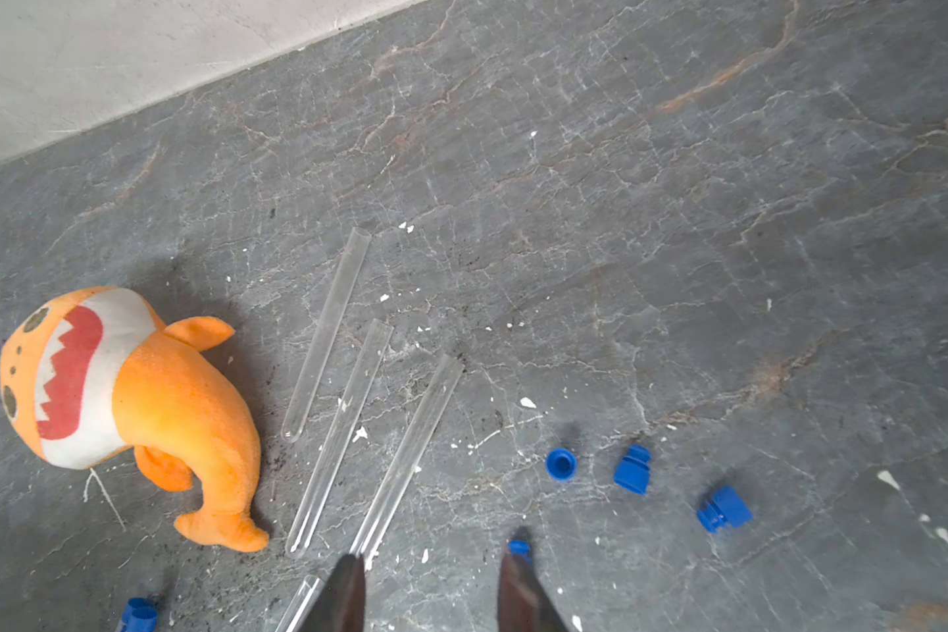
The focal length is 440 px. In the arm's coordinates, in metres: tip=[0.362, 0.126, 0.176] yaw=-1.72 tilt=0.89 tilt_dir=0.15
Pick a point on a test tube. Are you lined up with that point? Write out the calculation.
Test tube: pixel (447, 370)
Spot straight below the gripper: (541, 533)
Gap right in the image ≈ -0.049 m
Gap up in the image ≈ 0.086 m
Image right, in the arm's axes = (cos(yaw), sin(yaw)) = (cos(-1.72), sin(-1.72)) = (-0.149, -0.989)
Image up, in the arm's axes = (-sin(yaw), cos(yaw)) = (0.989, -0.149)
Move = gap right × image right + gap up × image up = -0.049 × (-0.149, -0.989) + 0.086 × (0.989, -0.149) = (0.092, 0.036) m
New position = tip + move = (0.362, 0.126) + (0.092, 0.036) = (0.454, 0.162) m
Length of the move = √(0.092² + 0.036²) = 0.099 m
Lined up (within 0.02 m)? 0.099 ≥ 0.02, so no
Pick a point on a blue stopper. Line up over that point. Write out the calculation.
Blue stopper: pixel (631, 474)
Spot straight below the gripper: (541, 533)
Gap right in the image ≈ 0.049 m
Gap up in the image ≈ 0.027 m
Image right, in the arm's axes = (cos(yaw), sin(yaw)) = (cos(-1.72), sin(-1.72)) = (-0.149, -0.989)
Image up, in the arm's axes = (-sin(yaw), cos(yaw)) = (0.989, -0.149)
Move = gap right × image right + gap up × image up = 0.049 × (-0.149, -0.989) + 0.027 × (0.989, -0.149) = (0.019, -0.052) m
New position = tip + move = (0.362, 0.126) + (0.019, -0.052) = (0.381, 0.074) m
Length of the move = √(0.019² + (-0.052)²) = 0.055 m
Lined up to begin with (within 0.02 m)? 0.055 ≥ 0.02, so no
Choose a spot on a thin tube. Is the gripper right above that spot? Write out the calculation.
Thin tube: pixel (360, 239)
Spot straight below the gripper: (541, 533)
Gap right in the image ≈ -0.119 m
Gap up in the image ≈ 0.188 m
Image right, in the arm's axes = (cos(yaw), sin(yaw)) = (cos(-1.72), sin(-1.72)) = (-0.149, -0.989)
Image up, in the arm's axes = (-sin(yaw), cos(yaw)) = (0.989, -0.149)
Move = gap right × image right + gap up × image up = -0.119 × (-0.149, -0.989) + 0.188 × (0.989, -0.149) = (0.204, 0.090) m
New position = tip + move = (0.362, 0.126) + (0.204, 0.090) = (0.566, 0.216) m
Length of the move = √(0.204² + 0.090²) = 0.223 m
Lined up (within 0.02 m)? 0.223 ≥ 0.02, so no
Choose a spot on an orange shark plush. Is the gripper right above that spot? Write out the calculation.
Orange shark plush: pixel (110, 381)
Spot straight below the gripper: (541, 533)
Gap right in the image ≈ -0.253 m
Gap up in the image ≈ 0.080 m
Image right, in the arm's axes = (cos(yaw), sin(yaw)) = (cos(-1.72), sin(-1.72)) = (-0.149, -0.989)
Image up, in the arm's axes = (-sin(yaw), cos(yaw)) = (0.989, -0.149)
Move = gap right × image right + gap up × image up = -0.253 × (-0.149, -0.989) + 0.080 × (0.989, -0.149) = (0.117, 0.238) m
New position = tip + move = (0.362, 0.126) + (0.117, 0.238) = (0.479, 0.364) m
Length of the move = √(0.117² + 0.238²) = 0.265 m
Lined up (within 0.02 m)? 0.265 ≥ 0.02, so no
